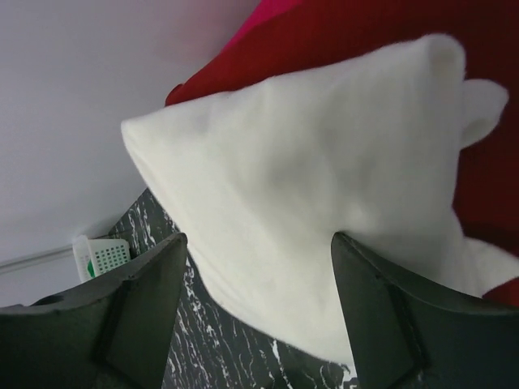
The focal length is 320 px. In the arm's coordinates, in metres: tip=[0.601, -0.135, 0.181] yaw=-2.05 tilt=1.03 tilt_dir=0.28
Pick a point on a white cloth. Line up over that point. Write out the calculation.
White cloth: at (265, 168)
Going straight down, the gripper lands at: (293, 229)
Gap right in the picture: about -0.006 m
Gap up in the picture: about 0.032 m
Picture right, in the arm's axes = (cos(yaw), sin(yaw)) = (cos(-2.05), sin(-2.05)) = (-0.461, -0.887)
Picture up, in the arm's axes = (-sin(yaw), cos(yaw)) = (0.887, -0.461)
Move = gap right * picture right + gap up * picture up = -0.006 * (-0.461, -0.887) + 0.032 * (0.887, -0.461) = (0.031, -0.009) m
Target = tip + move = (0.601, -0.135) + (0.031, -0.009) = (0.632, -0.144) m
Distance to move = sqrt(0.031^2 + (-0.009)^2) = 0.032 m
Lined up already (within 0.02 m)? 0.032 >= 0.02, so no
